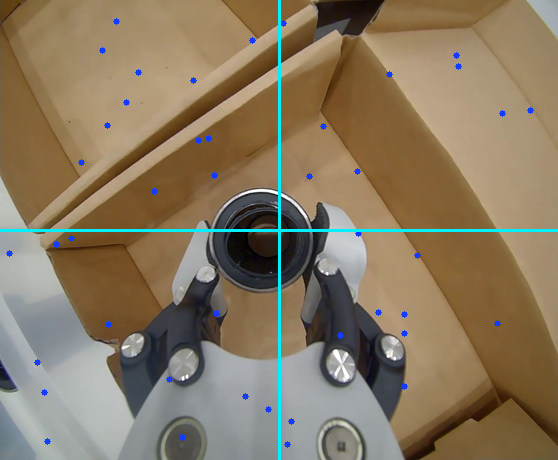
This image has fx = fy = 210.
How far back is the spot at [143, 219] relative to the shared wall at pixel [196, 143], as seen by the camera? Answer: That's about 0.040 m.
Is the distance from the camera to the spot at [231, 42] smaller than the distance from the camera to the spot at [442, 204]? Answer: No.
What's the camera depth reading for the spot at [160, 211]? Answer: 0.166 m, roughly.
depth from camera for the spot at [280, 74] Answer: Depth: 0.111 m.
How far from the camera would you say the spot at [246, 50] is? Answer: About 0.112 m.
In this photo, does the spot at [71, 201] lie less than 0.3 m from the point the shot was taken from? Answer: Yes.
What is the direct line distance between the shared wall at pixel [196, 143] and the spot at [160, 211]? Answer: About 0.074 m.
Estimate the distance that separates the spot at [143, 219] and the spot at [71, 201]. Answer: 0.049 m
